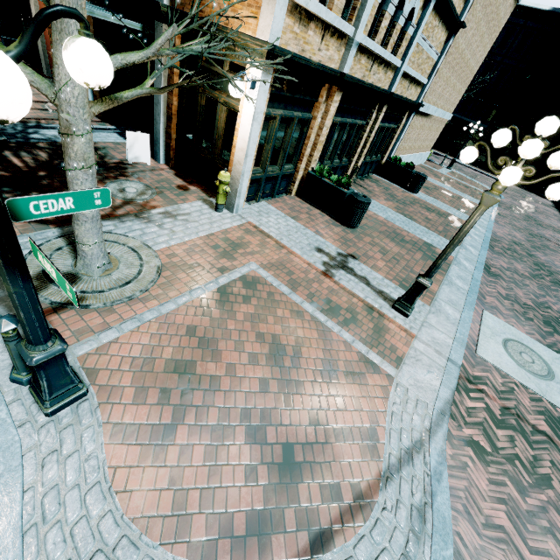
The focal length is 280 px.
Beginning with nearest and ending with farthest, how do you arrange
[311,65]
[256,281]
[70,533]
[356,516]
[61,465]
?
[70,533]
[61,465]
[356,516]
[256,281]
[311,65]

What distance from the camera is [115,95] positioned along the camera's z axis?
10.9 ft

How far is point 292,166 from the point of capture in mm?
8422

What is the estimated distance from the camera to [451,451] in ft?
12.8

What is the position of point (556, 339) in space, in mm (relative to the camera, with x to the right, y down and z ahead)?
(7086, 1511, 7164)

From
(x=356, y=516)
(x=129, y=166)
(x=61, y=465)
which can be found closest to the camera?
(x=61, y=465)

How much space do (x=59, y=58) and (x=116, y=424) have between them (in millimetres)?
3733

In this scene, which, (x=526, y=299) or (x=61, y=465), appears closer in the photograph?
(x=61, y=465)

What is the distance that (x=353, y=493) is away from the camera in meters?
3.14

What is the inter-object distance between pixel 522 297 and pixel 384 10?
8.93m

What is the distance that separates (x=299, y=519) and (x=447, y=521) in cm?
173

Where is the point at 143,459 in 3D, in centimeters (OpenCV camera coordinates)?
(-136, 180, 281)

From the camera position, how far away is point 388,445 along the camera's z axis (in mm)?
3605

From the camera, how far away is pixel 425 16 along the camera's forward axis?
341 inches

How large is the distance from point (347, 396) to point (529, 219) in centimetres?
2135

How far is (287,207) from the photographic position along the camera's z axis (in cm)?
823

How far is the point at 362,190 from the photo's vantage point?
1177 cm

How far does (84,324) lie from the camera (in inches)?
143

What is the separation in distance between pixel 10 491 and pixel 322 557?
2782mm

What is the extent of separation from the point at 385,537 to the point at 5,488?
353 centimetres

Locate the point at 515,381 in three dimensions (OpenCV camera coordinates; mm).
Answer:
(4579, 1963, 5438)

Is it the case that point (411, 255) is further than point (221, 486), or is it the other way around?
point (411, 255)

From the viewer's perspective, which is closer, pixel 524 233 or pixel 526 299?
pixel 526 299
